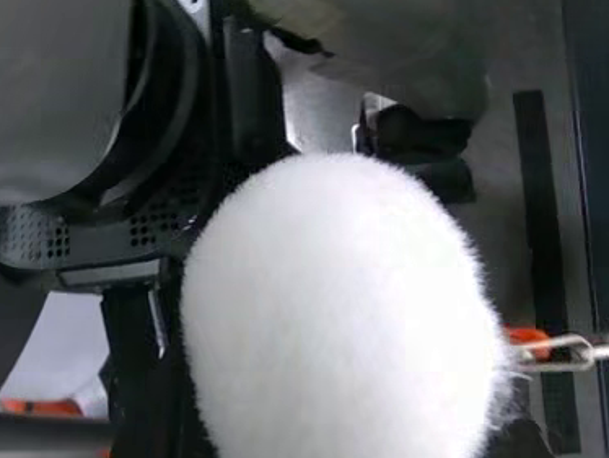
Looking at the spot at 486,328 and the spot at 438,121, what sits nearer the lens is the spot at 486,328.
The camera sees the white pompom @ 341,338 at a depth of 2.4 inches.
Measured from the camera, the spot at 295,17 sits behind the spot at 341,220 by 10.3 inches.
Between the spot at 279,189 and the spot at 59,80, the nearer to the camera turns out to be the spot at 279,189.
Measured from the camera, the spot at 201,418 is 2.6 inches away.
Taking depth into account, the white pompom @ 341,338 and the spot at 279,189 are 0.7 inches apart.
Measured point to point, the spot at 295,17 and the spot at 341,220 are 11.2 inches apart.
